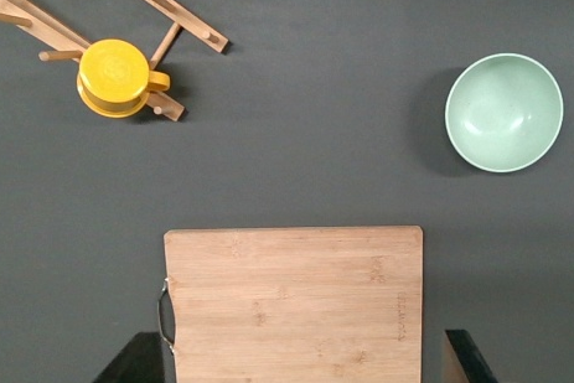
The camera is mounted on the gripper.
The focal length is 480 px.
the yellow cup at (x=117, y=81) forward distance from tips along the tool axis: 13 inches.
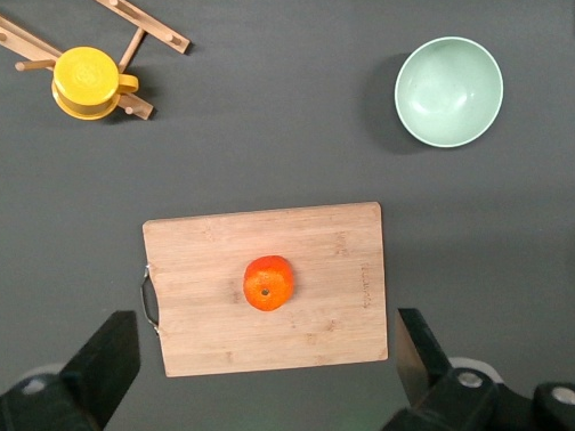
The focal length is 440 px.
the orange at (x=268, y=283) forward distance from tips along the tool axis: 15 inches.
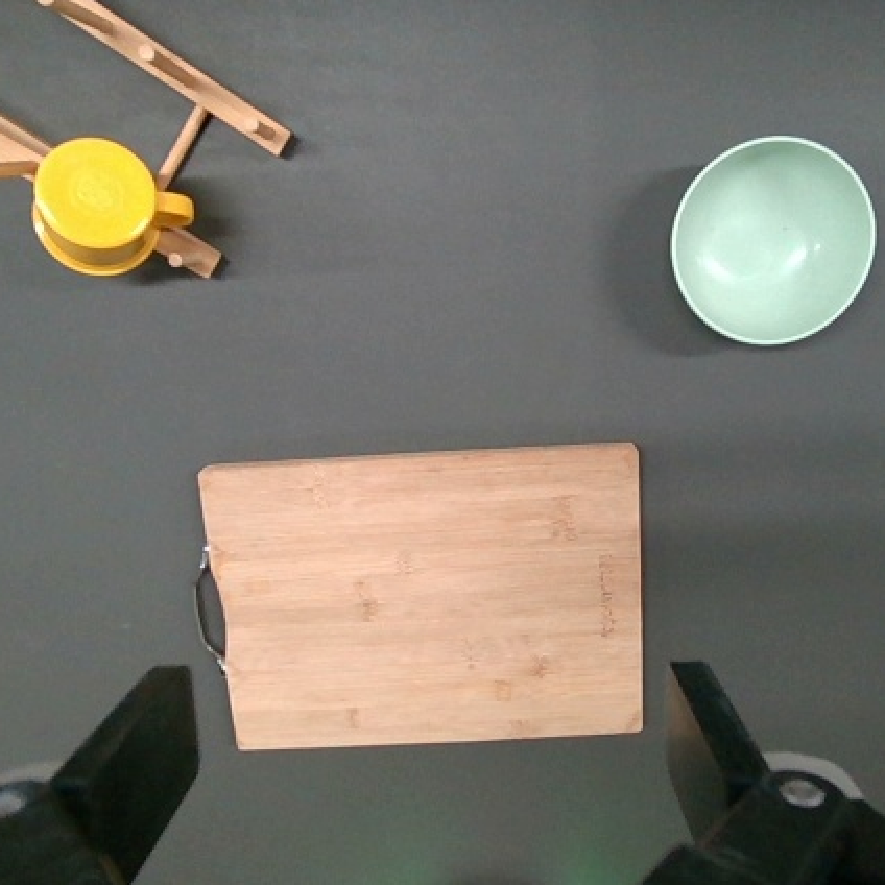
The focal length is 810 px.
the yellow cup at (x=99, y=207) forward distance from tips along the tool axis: 13 inches.
